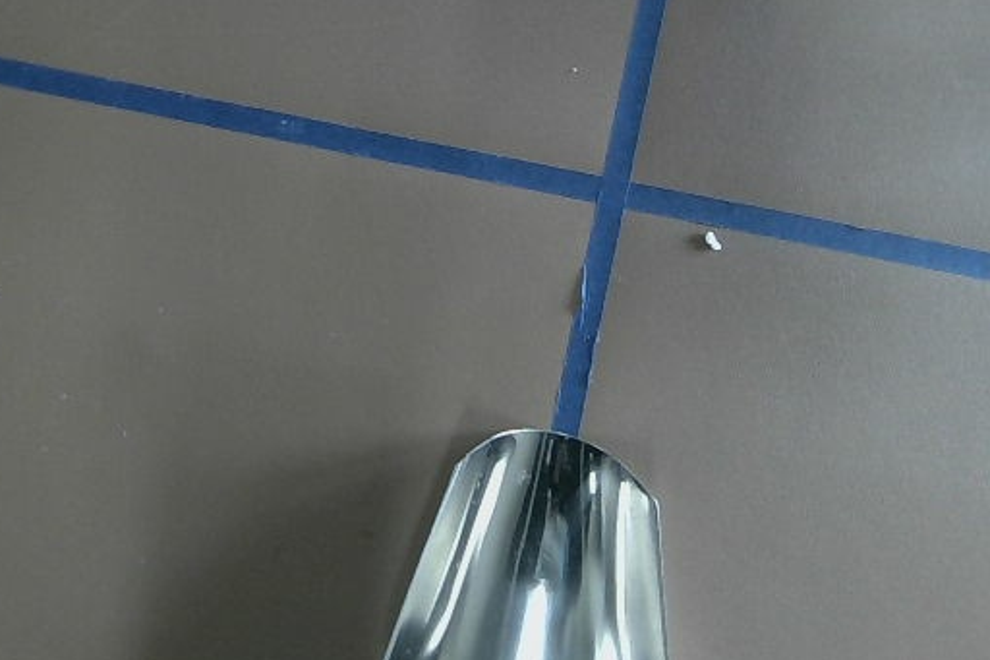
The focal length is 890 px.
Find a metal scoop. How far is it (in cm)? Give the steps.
Position in the image: (528, 631)
Endpoints: (412, 581), (660, 581)
Size in the image = 660 - 412 = 248 px
Real size ≈ 8.5 cm
Distance = focal length * real size / size in the image = 890 * 8.5 / 248 = 30.5 cm
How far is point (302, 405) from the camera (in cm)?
32.3
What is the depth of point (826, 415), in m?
0.321
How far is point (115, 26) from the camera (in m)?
0.329
